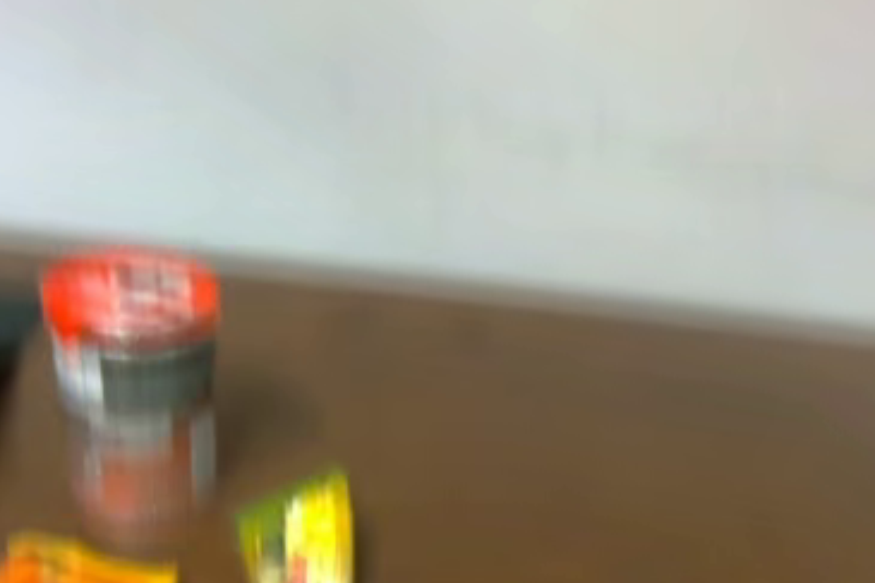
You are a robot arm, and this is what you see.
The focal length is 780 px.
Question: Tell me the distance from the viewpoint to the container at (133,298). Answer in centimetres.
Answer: 32.7 cm.

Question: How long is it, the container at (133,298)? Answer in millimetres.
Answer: 130 mm.

